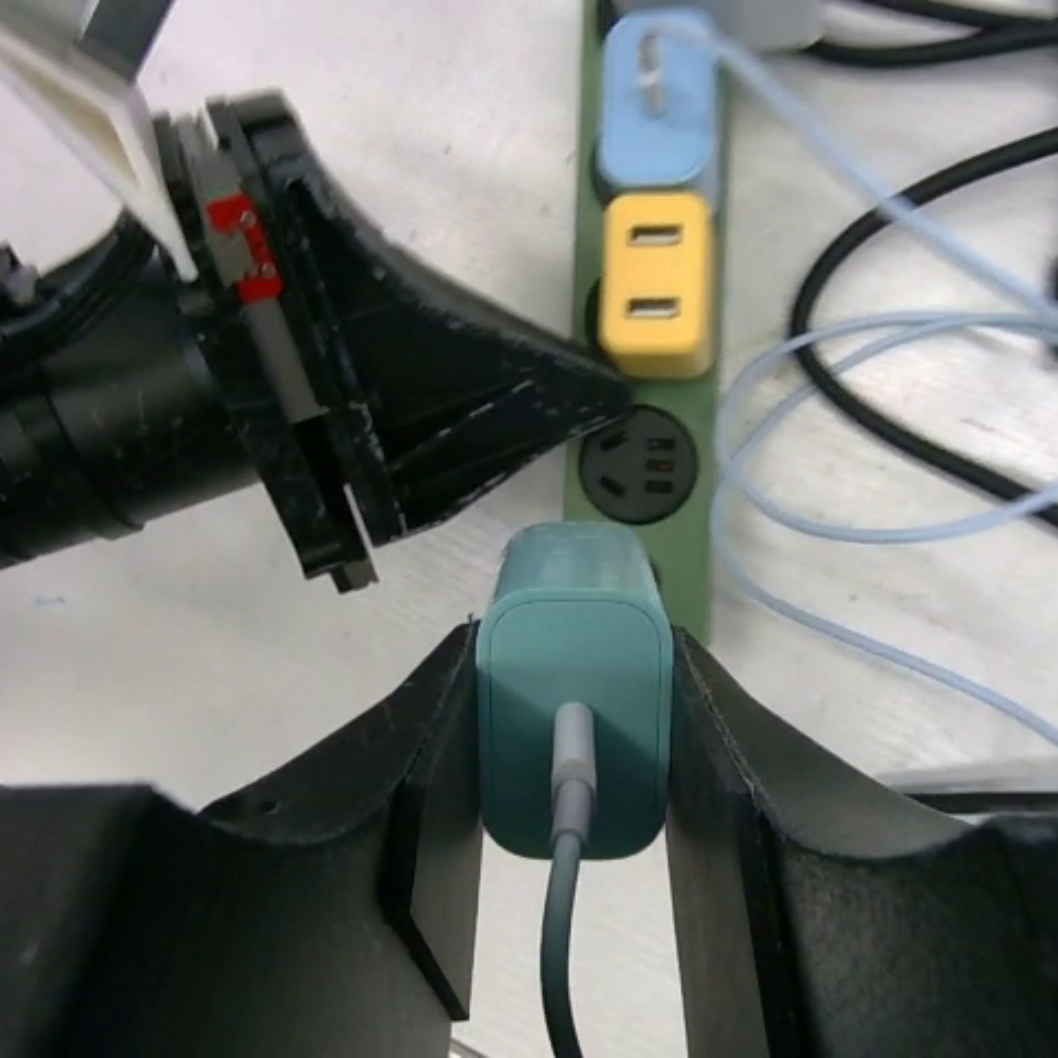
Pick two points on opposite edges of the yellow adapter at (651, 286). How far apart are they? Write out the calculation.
True span: about 2.7 cm
Opposite edges: (600, 286), (713, 286)
Apparent span = 713 - 600 = 113 px
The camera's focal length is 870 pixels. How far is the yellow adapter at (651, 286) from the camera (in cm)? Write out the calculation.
Distance from the camera = focal length * true span / apparent span = 870 * 2.7 / 113 = 20.8 cm
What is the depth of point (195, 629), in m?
0.330
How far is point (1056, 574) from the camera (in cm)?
26.5
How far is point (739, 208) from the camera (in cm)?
27.8
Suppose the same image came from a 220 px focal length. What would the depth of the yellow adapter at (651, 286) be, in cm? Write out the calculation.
Distance from the camera = focal length * true span / apparent span = 220 * 2.7 / 113 = 5.3 cm
